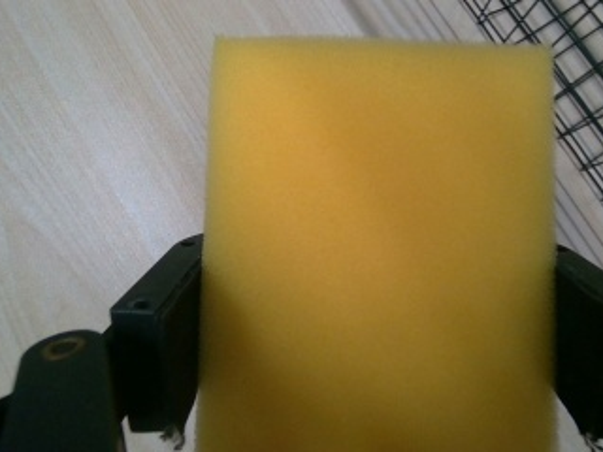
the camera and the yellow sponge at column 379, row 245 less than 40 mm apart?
no
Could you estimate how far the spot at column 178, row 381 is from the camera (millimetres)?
The camera is 70 mm from the spot at column 178, row 381.
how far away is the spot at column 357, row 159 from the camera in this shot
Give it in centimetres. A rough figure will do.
Roughly 7 cm from the viewpoint.
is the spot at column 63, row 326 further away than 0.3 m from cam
no
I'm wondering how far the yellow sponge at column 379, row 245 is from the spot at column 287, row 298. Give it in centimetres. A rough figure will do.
Around 2 cm.
